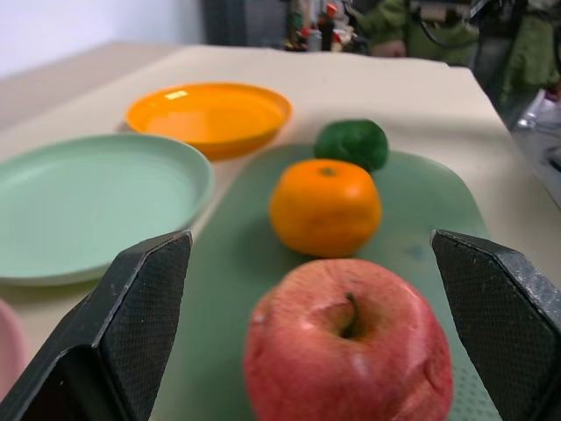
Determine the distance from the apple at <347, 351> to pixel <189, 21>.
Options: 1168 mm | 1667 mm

1168 mm

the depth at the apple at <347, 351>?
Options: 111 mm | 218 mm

111 mm

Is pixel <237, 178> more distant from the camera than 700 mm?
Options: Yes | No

No

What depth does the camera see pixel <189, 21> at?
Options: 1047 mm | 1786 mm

1047 mm

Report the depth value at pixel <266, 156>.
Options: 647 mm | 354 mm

354 mm

